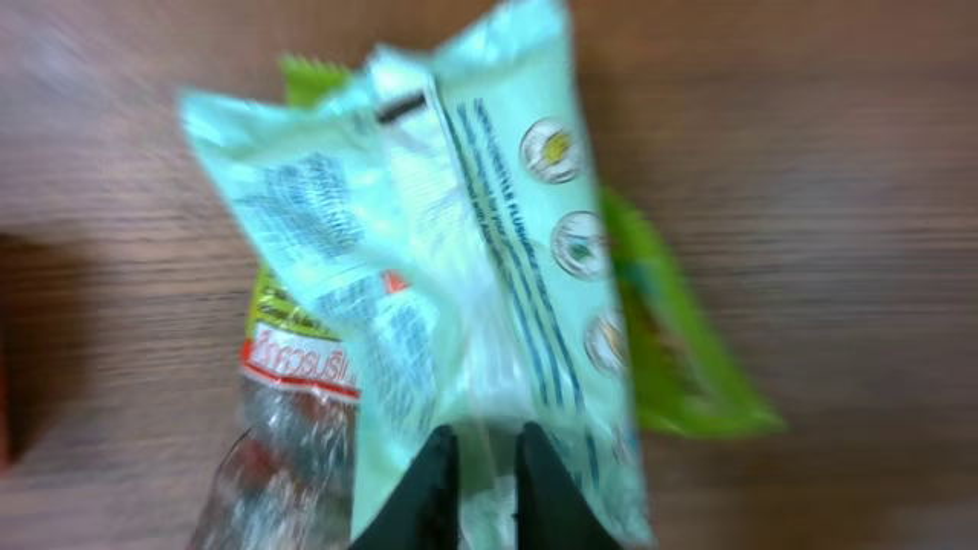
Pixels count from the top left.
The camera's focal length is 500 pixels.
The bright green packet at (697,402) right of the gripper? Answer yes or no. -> yes
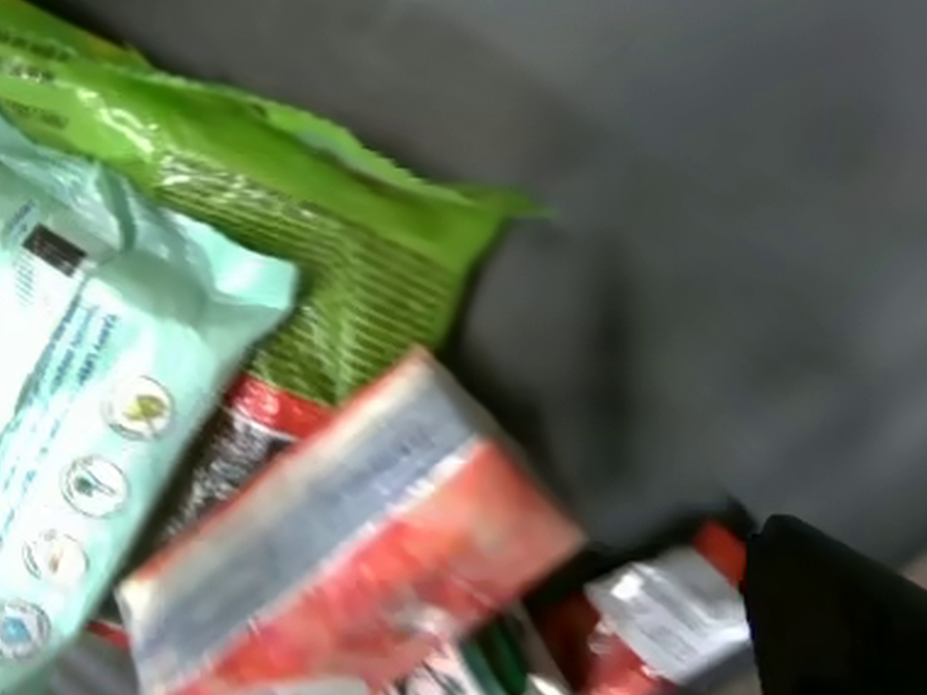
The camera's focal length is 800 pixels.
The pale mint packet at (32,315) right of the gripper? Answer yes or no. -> no
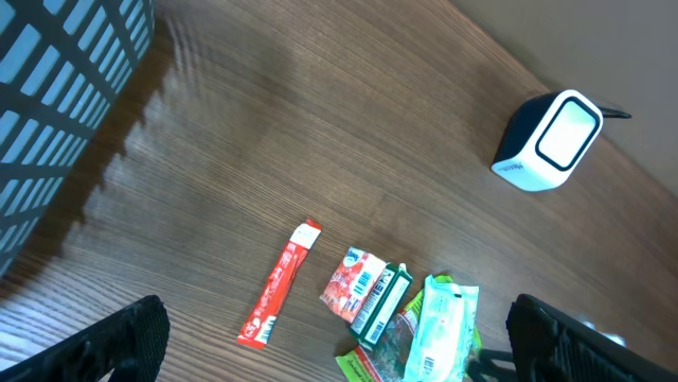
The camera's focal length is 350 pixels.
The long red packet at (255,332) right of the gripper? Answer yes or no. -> no
